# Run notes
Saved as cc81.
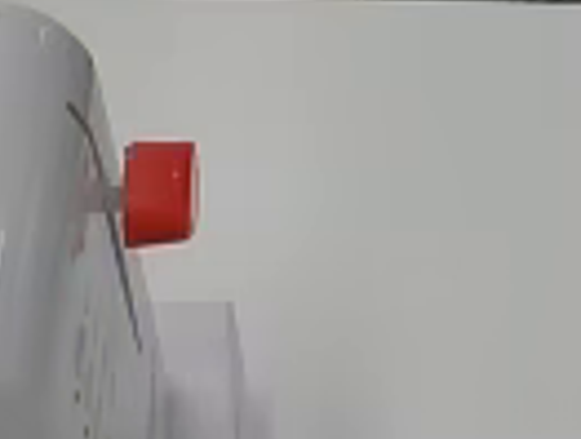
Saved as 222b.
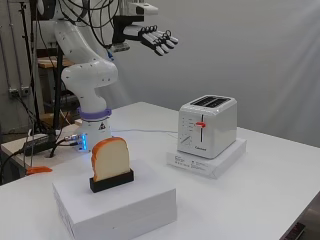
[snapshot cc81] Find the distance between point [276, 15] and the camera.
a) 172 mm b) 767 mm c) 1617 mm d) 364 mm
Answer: b
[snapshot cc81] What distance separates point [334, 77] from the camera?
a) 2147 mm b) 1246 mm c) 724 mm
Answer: c
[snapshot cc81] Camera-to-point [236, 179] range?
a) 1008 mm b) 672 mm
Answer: b
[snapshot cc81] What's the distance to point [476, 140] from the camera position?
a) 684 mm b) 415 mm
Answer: a
